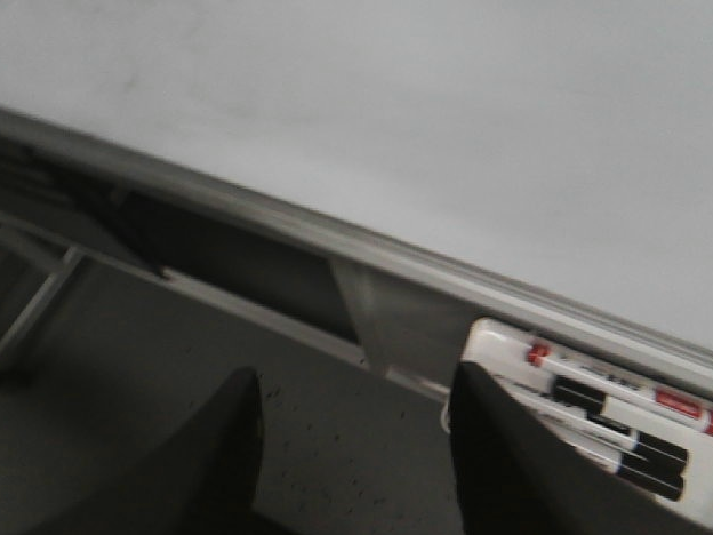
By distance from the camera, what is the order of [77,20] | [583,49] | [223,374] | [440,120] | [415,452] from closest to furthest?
[583,49] < [440,120] < [77,20] < [415,452] < [223,374]

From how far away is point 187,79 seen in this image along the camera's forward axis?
0.281 m

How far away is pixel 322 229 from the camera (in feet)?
0.950

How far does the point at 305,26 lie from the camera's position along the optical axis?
0.239 m

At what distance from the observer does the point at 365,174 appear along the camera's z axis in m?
0.266

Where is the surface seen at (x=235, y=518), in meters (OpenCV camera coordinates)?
(-0.020, 0.042, 0.095)

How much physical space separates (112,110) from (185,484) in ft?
0.958

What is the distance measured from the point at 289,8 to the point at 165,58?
80 millimetres

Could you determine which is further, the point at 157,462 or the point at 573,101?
the point at 573,101

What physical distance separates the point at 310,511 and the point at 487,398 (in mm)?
1000

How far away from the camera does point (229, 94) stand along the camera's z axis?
27.5 cm

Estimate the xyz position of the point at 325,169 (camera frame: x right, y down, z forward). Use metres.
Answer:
(-0.015, -0.048, 0.275)

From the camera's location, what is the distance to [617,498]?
0.230ft

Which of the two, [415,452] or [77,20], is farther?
[415,452]

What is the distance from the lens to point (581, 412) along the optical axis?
383 millimetres

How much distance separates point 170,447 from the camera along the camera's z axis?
0.083 metres

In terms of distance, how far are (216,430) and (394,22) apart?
7.30 inches
